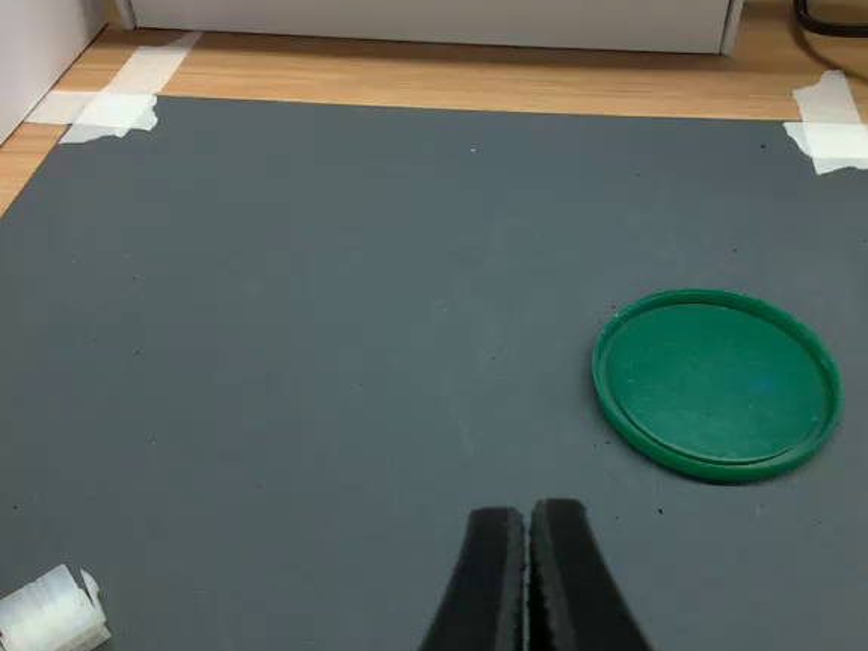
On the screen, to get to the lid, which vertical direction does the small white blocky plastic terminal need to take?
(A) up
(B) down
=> (A) up
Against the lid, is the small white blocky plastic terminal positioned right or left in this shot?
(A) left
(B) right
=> (A) left
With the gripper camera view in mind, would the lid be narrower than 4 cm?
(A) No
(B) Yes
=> (A) No
